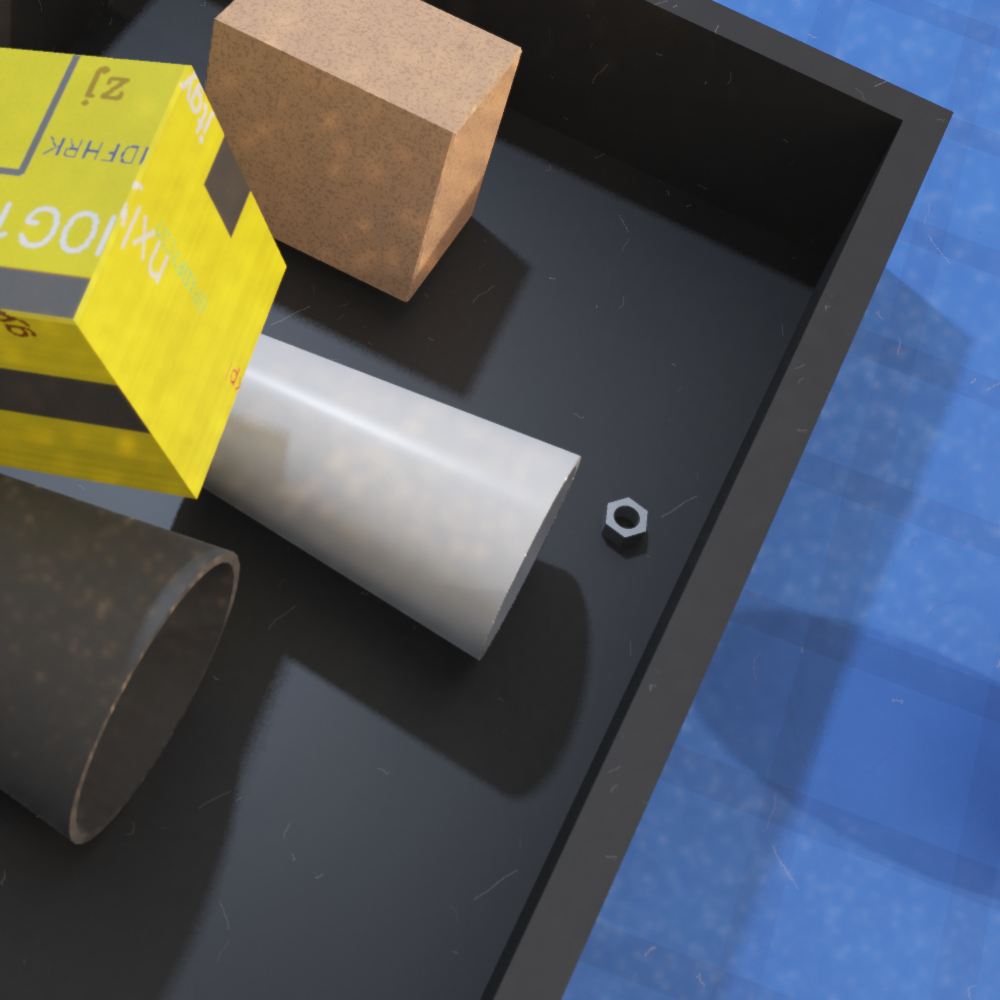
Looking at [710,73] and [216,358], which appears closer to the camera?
[216,358]

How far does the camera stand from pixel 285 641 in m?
0.495

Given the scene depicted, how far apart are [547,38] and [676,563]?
0.630ft

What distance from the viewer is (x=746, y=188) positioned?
600 millimetres

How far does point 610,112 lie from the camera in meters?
0.600

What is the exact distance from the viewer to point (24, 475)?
50.8 cm

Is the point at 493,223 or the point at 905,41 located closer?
the point at 493,223

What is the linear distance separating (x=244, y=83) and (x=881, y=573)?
0.834 ft

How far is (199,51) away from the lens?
1.994 feet

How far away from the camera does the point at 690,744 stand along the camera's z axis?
1.655 ft

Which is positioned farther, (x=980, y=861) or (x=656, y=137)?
(x=656, y=137)

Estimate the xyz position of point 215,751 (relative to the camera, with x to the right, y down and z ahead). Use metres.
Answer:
(-0.080, 0.070, 0.474)

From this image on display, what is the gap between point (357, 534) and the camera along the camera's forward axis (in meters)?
0.465

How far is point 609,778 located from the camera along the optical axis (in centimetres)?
41.2

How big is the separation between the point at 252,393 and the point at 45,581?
0.091m

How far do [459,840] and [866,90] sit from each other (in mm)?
276

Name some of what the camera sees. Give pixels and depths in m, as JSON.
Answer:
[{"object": "cup", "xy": [391, 488], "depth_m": 0.461}, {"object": "nut", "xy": [628, 512], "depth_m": 0.535}]

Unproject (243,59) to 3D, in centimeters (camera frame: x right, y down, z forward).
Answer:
(-7.8, -13.4, 51.5)
